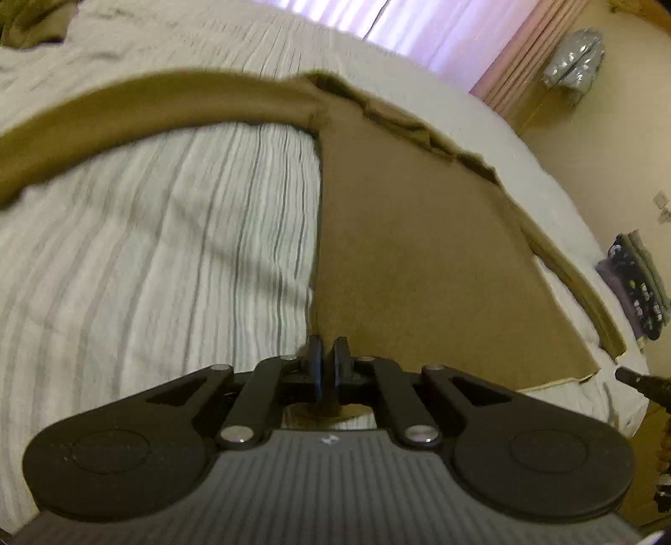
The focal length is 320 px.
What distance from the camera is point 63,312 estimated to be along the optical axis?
9.9 centimetres

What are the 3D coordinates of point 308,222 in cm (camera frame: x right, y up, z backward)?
(-1.8, 3.3, -20.8)

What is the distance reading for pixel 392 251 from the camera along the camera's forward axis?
0.742 ft

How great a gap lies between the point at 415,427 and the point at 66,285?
0.152 metres

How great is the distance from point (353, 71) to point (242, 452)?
28.33 inches

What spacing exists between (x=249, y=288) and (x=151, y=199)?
8.1 centimetres

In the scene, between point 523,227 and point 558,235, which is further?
point 558,235

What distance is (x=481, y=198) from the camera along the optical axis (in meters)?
0.434

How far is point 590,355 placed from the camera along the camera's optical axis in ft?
0.954

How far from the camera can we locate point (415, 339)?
0.184 m

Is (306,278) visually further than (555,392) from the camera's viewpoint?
No

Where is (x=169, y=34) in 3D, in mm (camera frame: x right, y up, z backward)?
(-282, 407, -362)

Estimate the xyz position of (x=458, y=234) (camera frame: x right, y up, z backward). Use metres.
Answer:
(0.127, 0.039, -0.306)

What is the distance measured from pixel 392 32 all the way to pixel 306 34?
1.151 metres

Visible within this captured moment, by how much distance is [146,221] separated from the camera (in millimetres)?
151

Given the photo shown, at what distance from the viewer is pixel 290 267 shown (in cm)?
17.9

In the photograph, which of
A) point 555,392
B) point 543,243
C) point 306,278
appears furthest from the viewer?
point 543,243

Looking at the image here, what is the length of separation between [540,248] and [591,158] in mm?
1955

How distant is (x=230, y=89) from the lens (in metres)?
0.251

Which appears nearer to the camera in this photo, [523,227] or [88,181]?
[88,181]

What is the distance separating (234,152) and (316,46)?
2.064 feet

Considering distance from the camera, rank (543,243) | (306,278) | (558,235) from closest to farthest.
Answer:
(306,278) < (543,243) < (558,235)

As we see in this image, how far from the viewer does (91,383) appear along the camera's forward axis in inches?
3.60
